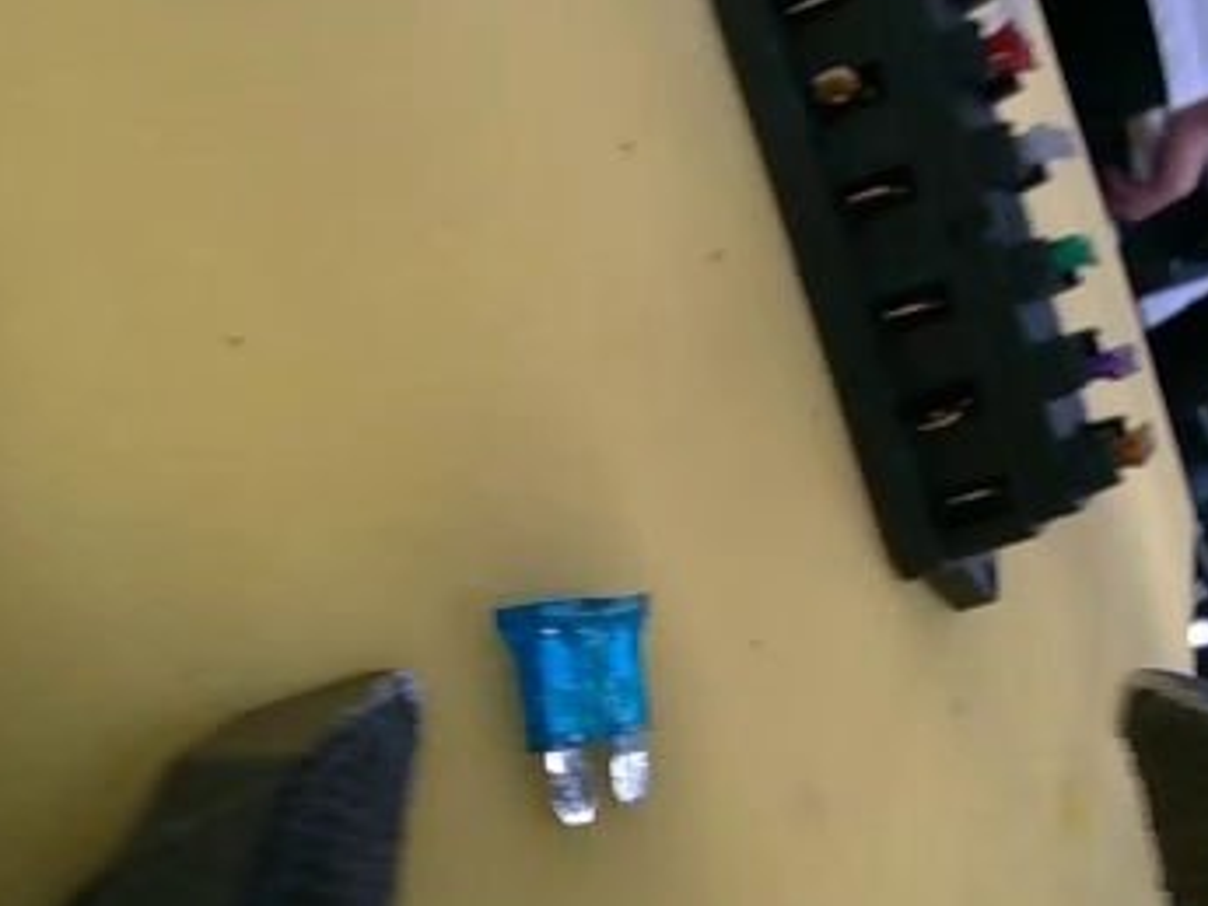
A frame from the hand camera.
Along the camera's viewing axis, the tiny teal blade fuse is 11.7 cm out.
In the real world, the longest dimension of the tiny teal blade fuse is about 2.0 cm.
